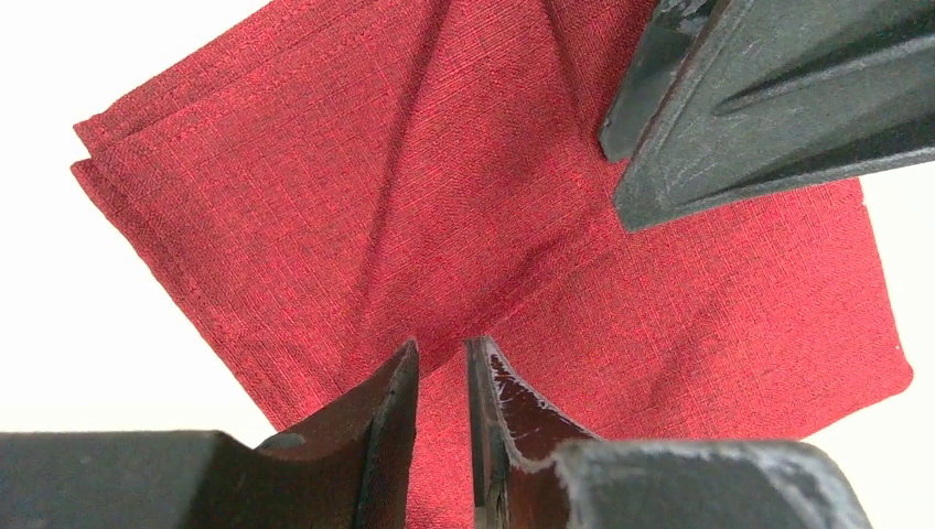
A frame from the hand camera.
The distance from the fingertips to the cloth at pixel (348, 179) is 0.072 m.
